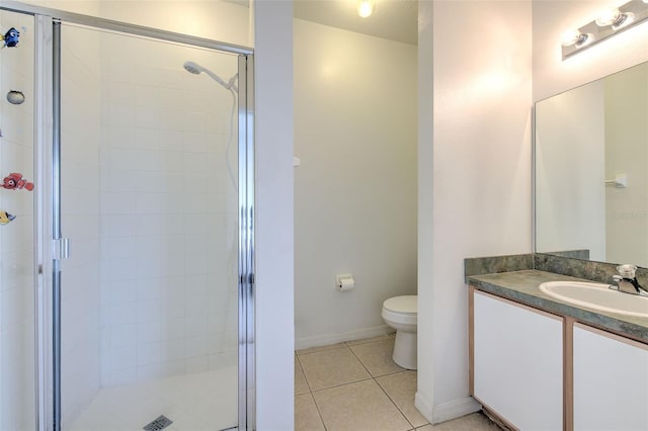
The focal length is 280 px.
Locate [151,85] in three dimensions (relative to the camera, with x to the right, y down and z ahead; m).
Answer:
(-1.05, -0.79, 1.71)

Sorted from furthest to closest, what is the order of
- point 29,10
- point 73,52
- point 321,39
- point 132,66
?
point 321,39 → point 132,66 → point 73,52 → point 29,10

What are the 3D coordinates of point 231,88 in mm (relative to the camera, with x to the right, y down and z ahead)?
(-459, -630, 1401)

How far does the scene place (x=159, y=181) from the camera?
1750 millimetres

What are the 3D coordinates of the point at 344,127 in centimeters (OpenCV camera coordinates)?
(18, -76, 244)

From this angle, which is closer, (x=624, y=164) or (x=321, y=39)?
(x=624, y=164)

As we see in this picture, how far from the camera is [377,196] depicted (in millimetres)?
2566

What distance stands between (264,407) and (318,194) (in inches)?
60.7

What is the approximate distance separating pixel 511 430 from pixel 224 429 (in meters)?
1.39

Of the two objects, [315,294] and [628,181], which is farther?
[315,294]

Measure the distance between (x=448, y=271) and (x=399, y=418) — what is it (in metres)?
0.85

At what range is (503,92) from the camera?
1.67 meters

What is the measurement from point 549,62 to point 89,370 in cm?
316

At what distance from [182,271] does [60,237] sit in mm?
678

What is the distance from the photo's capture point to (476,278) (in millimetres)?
1532

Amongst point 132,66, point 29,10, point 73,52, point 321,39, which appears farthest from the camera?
point 321,39

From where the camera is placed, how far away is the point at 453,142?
1553 millimetres

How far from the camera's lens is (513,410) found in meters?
1.34

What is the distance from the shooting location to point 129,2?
1839 mm

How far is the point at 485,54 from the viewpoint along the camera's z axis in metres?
1.62

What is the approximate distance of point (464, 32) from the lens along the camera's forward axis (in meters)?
1.57

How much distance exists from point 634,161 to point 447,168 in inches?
32.0

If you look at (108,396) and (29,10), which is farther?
(108,396)
